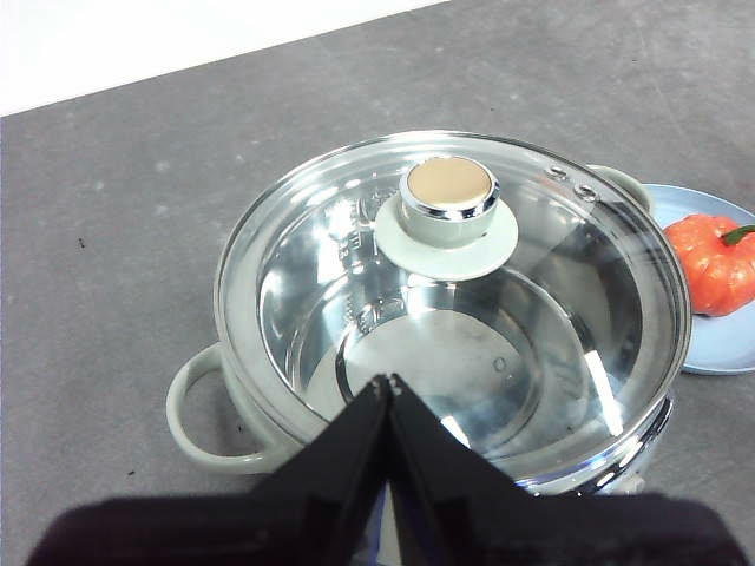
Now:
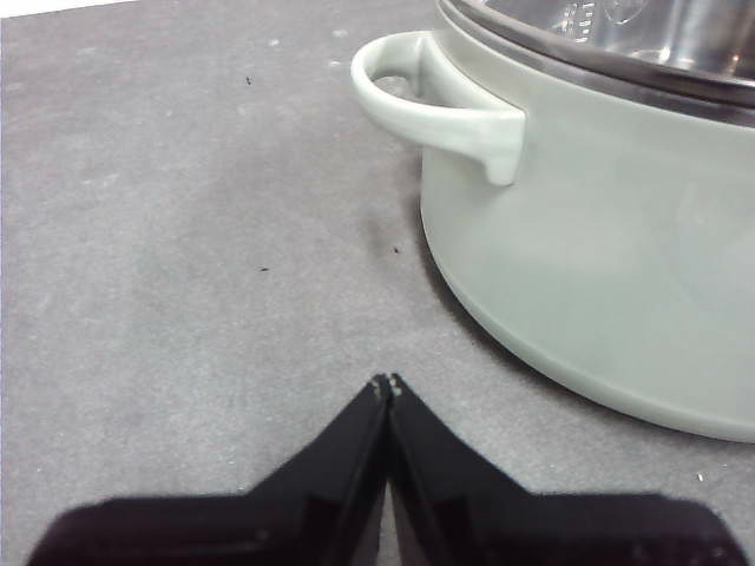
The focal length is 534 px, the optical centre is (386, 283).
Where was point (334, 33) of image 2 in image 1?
[158, 168]
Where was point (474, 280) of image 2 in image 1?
hidden
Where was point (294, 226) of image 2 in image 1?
[150, 421]
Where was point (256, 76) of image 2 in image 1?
[88, 235]
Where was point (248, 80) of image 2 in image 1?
[81, 243]
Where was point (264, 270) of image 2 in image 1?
[131, 475]
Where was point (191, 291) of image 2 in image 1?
hidden
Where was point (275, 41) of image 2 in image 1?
[101, 184]
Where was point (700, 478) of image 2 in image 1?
out of view
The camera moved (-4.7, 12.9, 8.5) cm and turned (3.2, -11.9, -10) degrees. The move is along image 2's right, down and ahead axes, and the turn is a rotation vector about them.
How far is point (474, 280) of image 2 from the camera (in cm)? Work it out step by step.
Match in image 1: hidden, so can't triangulate
Depth ≈ 21.1 cm
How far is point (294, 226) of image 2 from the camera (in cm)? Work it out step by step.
Match in image 1: (150, 421)
Lens distortion: small
Without the rotation = (150, 421) rotated by (-3.2, 11.9, 10) degrees = (249, 411)
Shift in y = 411 - 226 = 185 px
Pixels from centre = 411 - 283 = 128 px
Depth = (focal length × move down - pixels from centre × move ahead) / shift = (534 × 12.9 - 128 × 8.5) / 185 = (6888.6 - 1088) / 185 = 5800.6 / 185 = 31.4 cm
